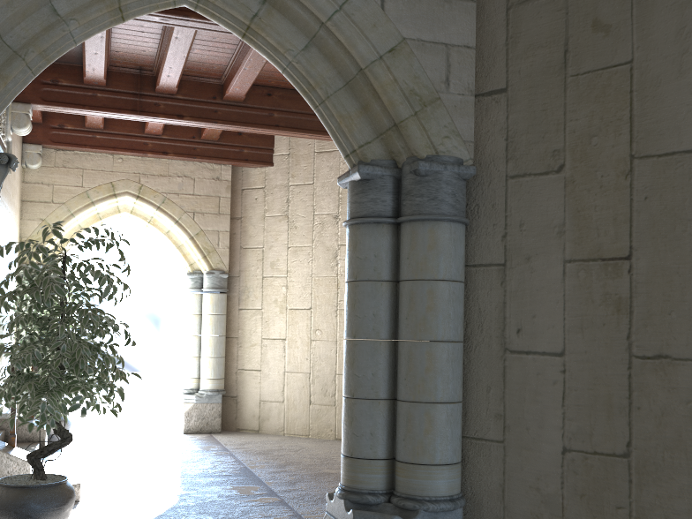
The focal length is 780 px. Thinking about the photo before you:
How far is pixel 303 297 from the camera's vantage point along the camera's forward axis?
8376 mm

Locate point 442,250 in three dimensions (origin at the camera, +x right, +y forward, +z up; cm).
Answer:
(37, 297, 3)

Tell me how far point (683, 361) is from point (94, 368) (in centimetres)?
274

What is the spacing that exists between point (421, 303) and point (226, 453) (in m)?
4.51

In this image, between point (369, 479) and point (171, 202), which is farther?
point (171, 202)

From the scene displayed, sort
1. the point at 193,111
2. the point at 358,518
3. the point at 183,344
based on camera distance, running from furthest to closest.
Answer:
the point at 183,344, the point at 193,111, the point at 358,518

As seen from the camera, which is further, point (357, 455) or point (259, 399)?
point (259, 399)

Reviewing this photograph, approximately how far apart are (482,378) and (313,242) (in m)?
5.46

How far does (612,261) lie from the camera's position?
2.72m

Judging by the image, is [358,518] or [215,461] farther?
[215,461]

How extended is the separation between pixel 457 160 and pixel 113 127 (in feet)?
19.6

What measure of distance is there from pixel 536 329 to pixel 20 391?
8.29 feet

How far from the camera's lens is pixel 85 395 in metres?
3.74

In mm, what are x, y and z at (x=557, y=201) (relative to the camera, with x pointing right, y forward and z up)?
(777, 2886, 211)

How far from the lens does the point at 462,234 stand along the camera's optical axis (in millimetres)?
3035

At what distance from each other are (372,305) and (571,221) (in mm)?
808

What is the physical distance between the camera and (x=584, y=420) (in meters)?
2.72

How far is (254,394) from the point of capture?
8524 millimetres

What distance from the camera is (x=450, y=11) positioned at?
311 cm

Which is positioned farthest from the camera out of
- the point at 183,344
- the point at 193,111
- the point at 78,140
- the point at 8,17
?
the point at 183,344

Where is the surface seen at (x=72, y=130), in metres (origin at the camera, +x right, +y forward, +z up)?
(-2.78, 8.09, 1.31)

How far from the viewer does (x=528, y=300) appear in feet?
9.61

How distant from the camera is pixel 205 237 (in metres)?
8.54
